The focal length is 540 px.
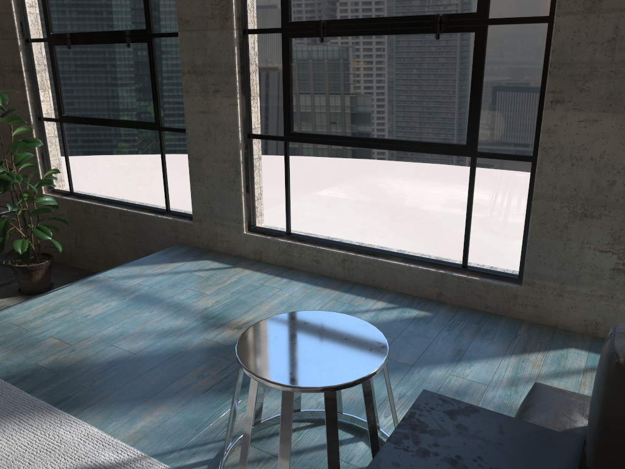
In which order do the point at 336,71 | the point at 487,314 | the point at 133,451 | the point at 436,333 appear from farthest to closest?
the point at 336,71
the point at 487,314
the point at 436,333
the point at 133,451

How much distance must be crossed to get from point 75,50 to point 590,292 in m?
3.88

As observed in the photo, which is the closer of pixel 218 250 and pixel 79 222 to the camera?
pixel 218 250

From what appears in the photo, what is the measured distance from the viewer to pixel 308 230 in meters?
3.42

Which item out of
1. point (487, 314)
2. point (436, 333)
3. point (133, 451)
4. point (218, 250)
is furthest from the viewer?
point (218, 250)

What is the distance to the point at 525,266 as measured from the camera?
8.81 feet

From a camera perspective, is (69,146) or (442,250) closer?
(442,250)

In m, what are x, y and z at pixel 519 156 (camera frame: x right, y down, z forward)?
(1.00, -0.38, 2.62)

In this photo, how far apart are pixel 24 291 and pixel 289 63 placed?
2.75 metres

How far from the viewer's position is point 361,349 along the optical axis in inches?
61.2

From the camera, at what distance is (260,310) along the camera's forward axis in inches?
114

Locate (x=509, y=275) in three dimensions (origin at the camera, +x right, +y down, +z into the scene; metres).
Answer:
(1.02, 0.21, 2.80)

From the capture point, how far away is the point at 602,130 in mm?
2353

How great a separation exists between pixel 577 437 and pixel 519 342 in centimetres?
126

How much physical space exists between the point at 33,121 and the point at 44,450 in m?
3.52

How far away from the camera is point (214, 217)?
3725mm

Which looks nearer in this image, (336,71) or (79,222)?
(336,71)

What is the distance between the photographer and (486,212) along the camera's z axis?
110 inches

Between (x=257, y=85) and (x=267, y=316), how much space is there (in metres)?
1.45

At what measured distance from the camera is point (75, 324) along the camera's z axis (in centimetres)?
275

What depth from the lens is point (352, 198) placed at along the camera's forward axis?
10.5ft

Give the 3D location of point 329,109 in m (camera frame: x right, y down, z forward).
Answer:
(0.10, -0.72, 3.11)

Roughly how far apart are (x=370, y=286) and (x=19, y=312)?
1.93m
